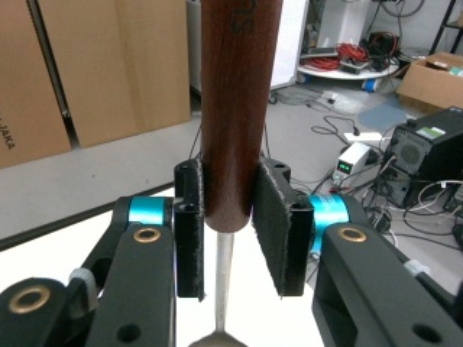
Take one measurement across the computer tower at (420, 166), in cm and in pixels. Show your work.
True size ~ 51.2 cm
Endpoints: (400, 205), (452, 107)
Size in pixels = sqrt((452 - 400)**2 + (205 - 107)**2) = 111 px
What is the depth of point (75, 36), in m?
1.57
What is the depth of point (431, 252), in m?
1.23
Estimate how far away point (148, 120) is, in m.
2.02
